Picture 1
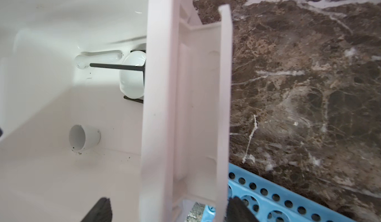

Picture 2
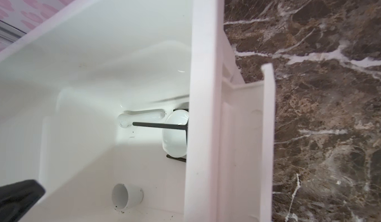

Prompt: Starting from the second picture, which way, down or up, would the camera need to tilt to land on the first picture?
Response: Down.

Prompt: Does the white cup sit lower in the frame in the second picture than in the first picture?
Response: Yes.

